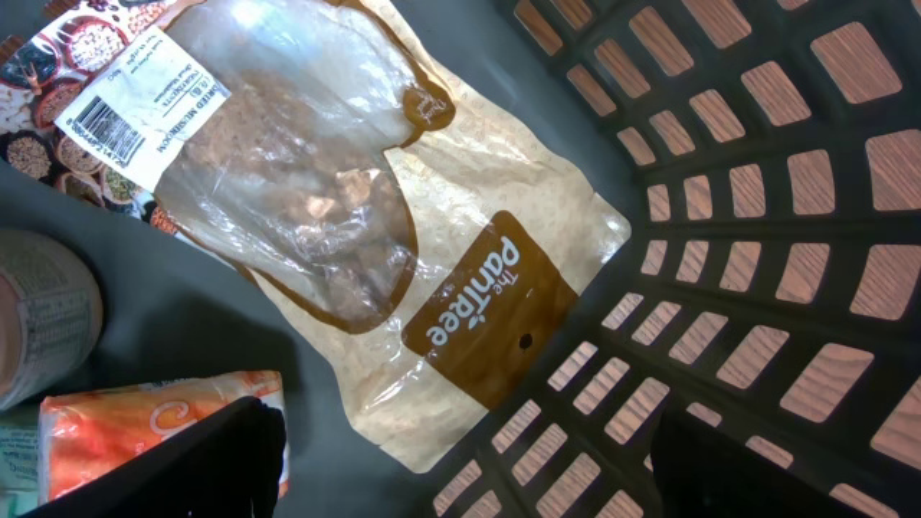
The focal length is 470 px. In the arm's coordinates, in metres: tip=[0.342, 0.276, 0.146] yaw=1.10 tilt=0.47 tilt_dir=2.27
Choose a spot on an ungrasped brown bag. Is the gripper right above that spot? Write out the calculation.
Ungrasped brown bag: pixel (360, 246)
Spot straight below the gripper: (413, 339)
Error right in the picture ≈ -0.021 m
Error up in the picture ≈ 0.037 m
Picture right, in the arm's axes = (cos(yaw), sin(yaw)) = (cos(1.10), sin(1.10)) = (0.454, 0.891)
Picture up, in the arm's axes = (-sin(yaw), cos(yaw)) = (-0.891, 0.454)
Move = error right * picture right + error up * picture up = -0.021 * (0.454, 0.891) + 0.037 * (-0.891, 0.454) = (-0.043, -0.002) m
New position = tip + move = (0.342, 0.276) + (-0.043, -0.002) = (0.299, 0.274) m
Length of the move = sqrt((-0.043)^2 + (-0.002)^2) = 0.043 m
Lined up (within 0.02 m)? 0.043 >= 0.02, so no
